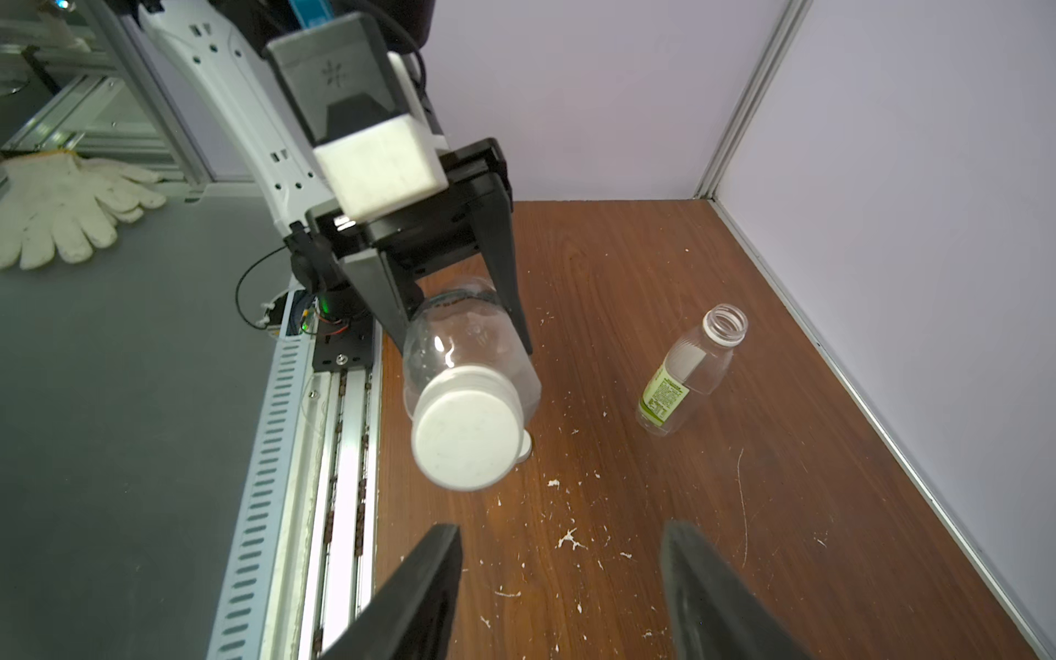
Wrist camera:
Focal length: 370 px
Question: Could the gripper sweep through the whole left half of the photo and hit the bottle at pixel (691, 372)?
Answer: No

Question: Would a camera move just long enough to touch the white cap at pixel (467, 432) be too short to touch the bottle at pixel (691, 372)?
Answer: Yes

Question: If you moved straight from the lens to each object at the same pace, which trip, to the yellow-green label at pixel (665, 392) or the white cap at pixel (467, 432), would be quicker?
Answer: The white cap

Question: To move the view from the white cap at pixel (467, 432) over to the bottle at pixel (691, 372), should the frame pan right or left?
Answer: Right

